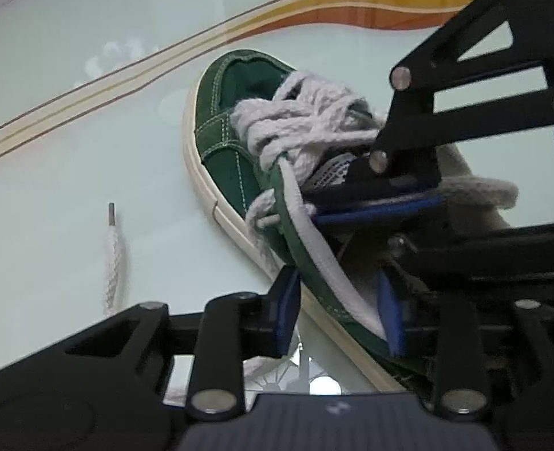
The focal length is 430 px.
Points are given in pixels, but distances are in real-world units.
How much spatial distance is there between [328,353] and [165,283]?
9.8 cm

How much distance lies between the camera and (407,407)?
62 mm

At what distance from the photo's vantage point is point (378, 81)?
12.24 inches

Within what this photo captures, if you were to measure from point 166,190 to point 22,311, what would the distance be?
4.94 inches

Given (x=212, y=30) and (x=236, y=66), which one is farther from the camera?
(x=212, y=30)

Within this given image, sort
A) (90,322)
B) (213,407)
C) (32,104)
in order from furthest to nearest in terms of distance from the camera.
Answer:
(32,104) → (90,322) → (213,407)

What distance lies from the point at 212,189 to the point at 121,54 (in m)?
0.214

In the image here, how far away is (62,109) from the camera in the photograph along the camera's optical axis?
0.324 meters

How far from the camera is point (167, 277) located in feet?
0.782

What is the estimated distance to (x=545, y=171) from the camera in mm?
256

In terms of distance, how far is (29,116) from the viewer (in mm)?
325

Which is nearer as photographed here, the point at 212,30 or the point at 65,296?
the point at 65,296

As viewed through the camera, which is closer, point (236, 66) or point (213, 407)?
point (213, 407)

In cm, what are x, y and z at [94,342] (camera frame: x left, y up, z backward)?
(3.9, -2.5, -8.2)

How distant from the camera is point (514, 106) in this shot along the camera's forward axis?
0.096m

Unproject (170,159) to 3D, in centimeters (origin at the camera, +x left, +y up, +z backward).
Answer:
(7.3, 4.4, -28.3)

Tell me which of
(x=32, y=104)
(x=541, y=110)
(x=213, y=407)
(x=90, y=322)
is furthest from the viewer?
(x=32, y=104)

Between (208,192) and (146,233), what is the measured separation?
50 mm

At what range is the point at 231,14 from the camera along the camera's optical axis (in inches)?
14.84

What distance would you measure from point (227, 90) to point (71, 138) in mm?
143

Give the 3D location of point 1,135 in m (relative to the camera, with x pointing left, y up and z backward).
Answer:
(0.249, 0.070, -0.316)

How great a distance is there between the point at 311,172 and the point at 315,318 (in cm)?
8.1

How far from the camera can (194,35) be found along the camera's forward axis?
0.362 metres
